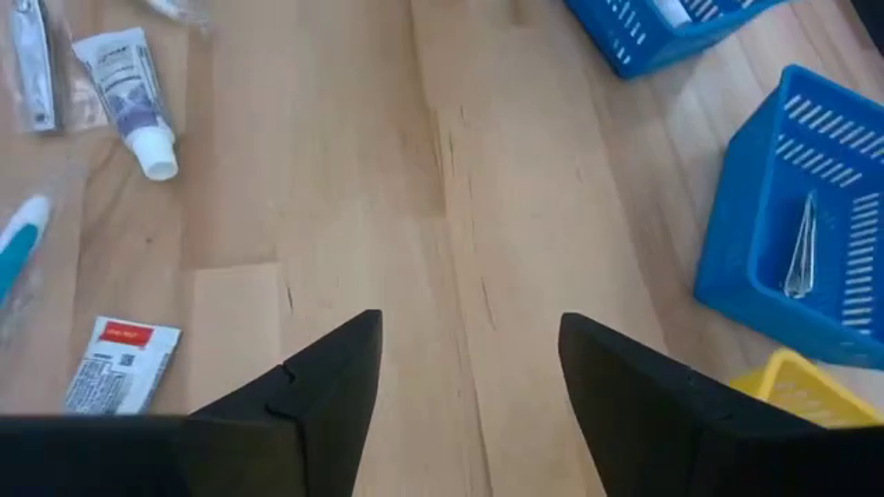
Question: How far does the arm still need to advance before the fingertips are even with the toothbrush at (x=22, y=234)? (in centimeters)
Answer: 10.0

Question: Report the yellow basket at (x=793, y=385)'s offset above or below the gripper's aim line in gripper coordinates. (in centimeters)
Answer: 7.3 down

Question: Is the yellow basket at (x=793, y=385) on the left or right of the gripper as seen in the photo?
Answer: right

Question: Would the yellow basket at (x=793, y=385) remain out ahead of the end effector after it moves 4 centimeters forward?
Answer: yes

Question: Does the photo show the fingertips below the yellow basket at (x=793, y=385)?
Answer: no

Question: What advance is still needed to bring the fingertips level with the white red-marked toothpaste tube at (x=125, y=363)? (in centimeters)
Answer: 7.1

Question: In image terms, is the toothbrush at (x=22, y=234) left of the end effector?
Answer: yes

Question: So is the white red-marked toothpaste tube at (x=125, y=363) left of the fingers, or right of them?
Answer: left

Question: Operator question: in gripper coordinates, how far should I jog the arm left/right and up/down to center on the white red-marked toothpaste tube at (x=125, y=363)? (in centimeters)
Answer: 15.0 to the left, 6.0 down

